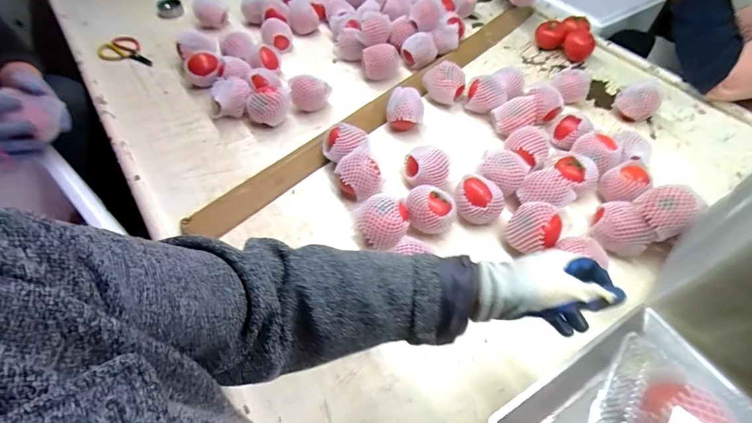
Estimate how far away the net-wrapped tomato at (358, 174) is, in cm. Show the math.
Opposite edges: (346, 154), (369, 197)
Real size ≈ 8.9 cm
Size in pixels = √((369 − 346)² + (197 − 154)²) = 49 px
Focal length ≈ 380 px
Depth = focal length × real size / size in pixels = 380 × 8.9 / 49 = 69.0 cm
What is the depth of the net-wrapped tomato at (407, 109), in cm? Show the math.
Opposite edges: (405, 86), (405, 131)
Real size ≈ 9.7 cm
Size in pixels = 131 − 86 = 45 px
Depth = focal length × real size / size in pixels = 380 × 9.7 / 45 = 81.9 cm
